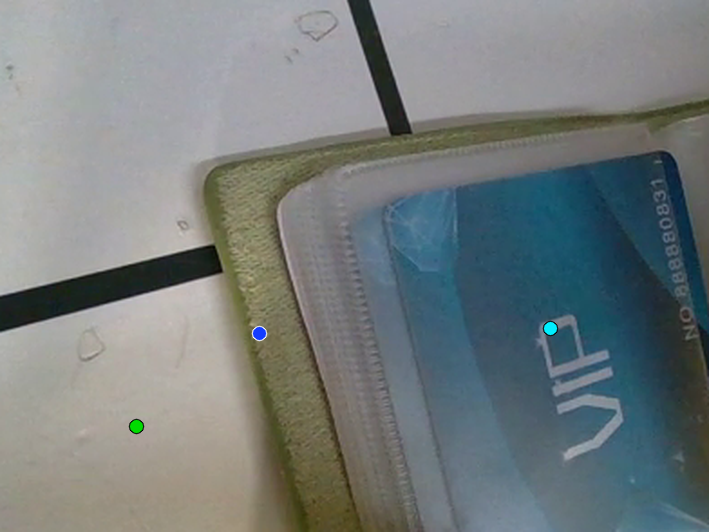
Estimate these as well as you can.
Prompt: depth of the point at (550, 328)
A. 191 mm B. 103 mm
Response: B

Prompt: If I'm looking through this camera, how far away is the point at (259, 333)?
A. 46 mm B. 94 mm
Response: B

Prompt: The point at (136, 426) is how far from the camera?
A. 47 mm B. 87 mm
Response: B

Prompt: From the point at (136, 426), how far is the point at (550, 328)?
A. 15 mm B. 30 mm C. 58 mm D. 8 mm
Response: C

